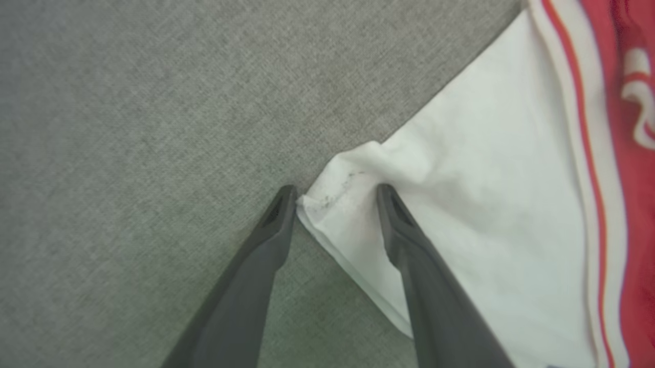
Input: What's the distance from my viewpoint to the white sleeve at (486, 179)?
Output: 3.8 inches
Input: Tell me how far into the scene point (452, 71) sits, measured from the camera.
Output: 3.7 inches
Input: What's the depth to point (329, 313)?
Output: 3.9 inches
